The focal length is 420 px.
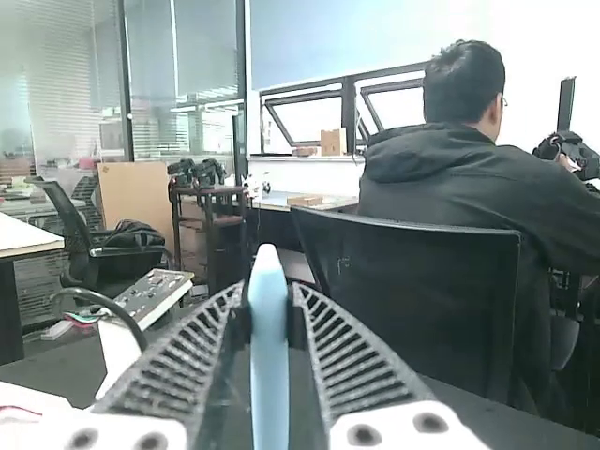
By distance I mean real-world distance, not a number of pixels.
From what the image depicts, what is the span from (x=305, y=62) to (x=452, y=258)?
7.419 ft

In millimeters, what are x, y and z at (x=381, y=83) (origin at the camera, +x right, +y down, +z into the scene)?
(467, -740, 2311)

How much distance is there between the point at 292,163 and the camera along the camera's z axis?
8.367 feet

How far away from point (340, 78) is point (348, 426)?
8.342 ft

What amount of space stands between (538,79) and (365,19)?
97.0 cm

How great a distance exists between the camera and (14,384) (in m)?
0.524

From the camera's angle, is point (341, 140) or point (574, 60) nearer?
point (574, 60)

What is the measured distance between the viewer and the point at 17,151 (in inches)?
95.07

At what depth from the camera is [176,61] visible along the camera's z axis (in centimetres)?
304.8

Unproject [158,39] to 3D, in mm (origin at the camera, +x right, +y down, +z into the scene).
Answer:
(-946, -1255, 2971)

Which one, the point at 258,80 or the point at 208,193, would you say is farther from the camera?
the point at 258,80

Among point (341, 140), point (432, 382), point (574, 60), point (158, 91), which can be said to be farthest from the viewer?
point (158, 91)

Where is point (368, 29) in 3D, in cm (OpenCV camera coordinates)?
(40.6, -104.8, 234.6)

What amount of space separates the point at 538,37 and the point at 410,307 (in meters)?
1.713

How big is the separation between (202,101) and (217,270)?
55.20 inches

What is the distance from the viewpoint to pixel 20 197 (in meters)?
2.222

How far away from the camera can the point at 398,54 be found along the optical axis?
7.385 feet

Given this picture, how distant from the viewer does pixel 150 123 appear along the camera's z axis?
2.979 meters

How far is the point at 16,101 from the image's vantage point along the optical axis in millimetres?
2419

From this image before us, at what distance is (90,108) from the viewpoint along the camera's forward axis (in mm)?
2723

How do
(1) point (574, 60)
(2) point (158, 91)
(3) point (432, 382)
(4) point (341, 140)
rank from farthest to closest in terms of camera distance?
(2) point (158, 91)
(4) point (341, 140)
(1) point (574, 60)
(3) point (432, 382)

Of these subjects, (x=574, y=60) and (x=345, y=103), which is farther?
(x=345, y=103)

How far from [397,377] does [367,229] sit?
0.621 m
